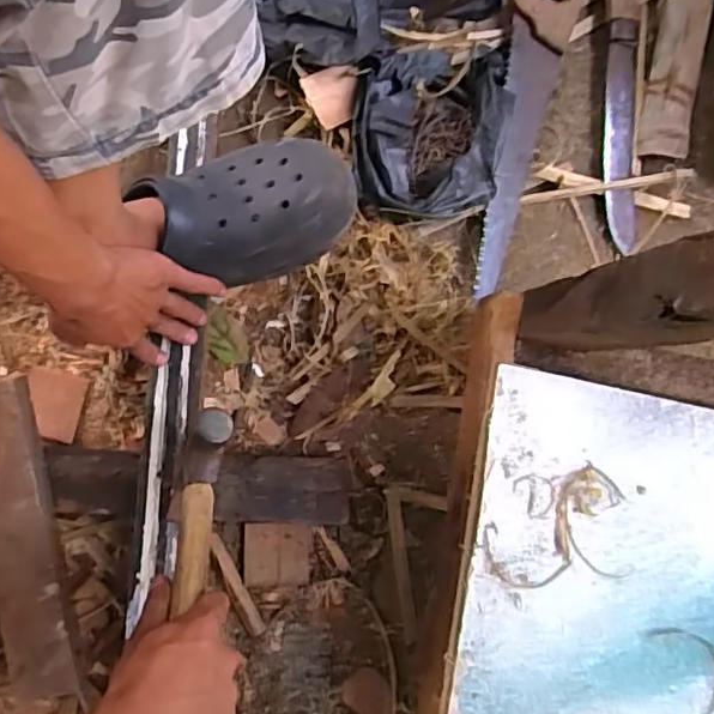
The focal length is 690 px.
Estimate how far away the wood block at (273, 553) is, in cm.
67.7
